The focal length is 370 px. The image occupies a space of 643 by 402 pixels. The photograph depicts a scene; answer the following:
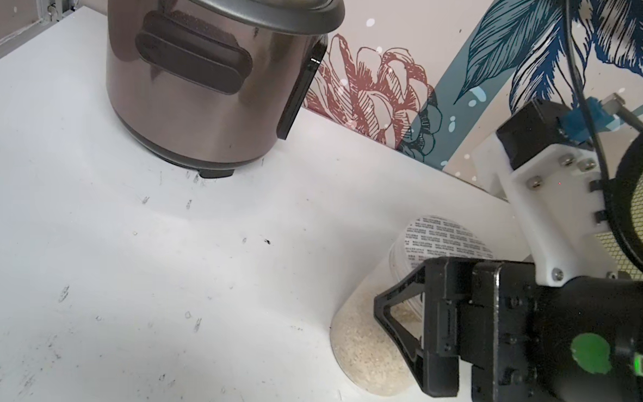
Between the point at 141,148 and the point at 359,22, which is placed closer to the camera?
the point at 141,148

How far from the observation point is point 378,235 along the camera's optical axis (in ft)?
1.45

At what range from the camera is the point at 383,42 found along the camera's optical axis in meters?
0.55

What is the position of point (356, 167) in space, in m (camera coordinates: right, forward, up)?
(0.043, 0.514, 0.042)

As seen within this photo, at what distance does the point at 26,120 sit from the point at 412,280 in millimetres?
365

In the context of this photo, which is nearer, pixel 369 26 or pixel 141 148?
pixel 141 148

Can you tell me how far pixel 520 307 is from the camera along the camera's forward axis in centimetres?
18.8

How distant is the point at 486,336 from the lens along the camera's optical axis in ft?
0.60

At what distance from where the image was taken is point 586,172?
0.20 metres

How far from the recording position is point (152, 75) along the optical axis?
284 mm

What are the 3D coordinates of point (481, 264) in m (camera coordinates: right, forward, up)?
(0.079, 0.197, -0.031)

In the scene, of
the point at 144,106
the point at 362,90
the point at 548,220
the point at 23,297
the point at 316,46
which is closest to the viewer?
the point at 548,220

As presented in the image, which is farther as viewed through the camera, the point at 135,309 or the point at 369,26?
the point at 369,26

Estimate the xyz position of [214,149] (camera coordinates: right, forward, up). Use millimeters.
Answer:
(-101, 334, 45)

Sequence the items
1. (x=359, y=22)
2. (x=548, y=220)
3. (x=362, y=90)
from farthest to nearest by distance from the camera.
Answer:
(x=362, y=90) > (x=359, y=22) > (x=548, y=220)

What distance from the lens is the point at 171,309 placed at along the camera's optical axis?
0.886 ft

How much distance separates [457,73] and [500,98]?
0.248 feet

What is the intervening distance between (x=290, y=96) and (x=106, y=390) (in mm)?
275

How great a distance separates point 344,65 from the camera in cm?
56.7

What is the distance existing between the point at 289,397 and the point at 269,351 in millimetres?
36

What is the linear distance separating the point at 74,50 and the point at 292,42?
0.30 m

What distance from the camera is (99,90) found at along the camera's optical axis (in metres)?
0.39

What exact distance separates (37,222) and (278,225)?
215 millimetres
